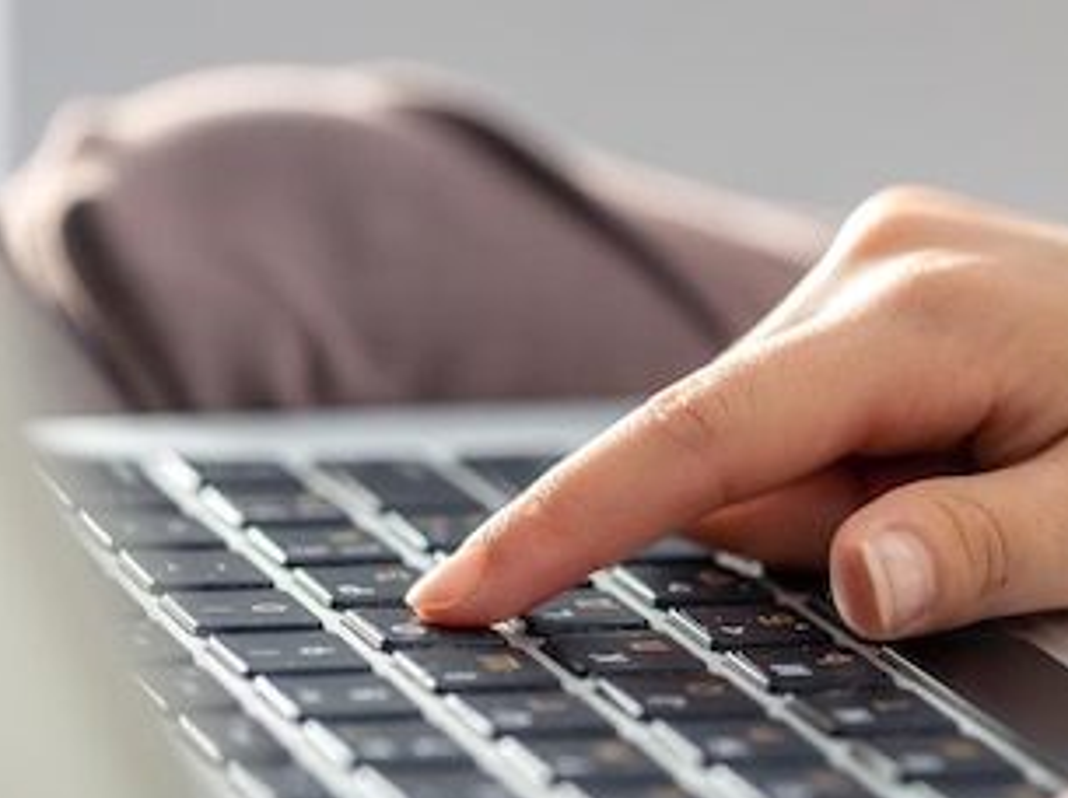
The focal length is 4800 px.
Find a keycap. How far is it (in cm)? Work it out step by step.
Location: (677, 694)
Edges: (604, 687), (761, 708)
Size in the image = sqrt((761 - 604)^2 + (708 - 687)^2) = 158 px
Physical size: about 1.5 cm
Distance from the camera = focal length * physical size / size in the image = 4800 * 1.5 / 158 = 45.6 cm
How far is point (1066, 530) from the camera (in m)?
0.483
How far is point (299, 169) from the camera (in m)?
0.610
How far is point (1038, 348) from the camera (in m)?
0.495
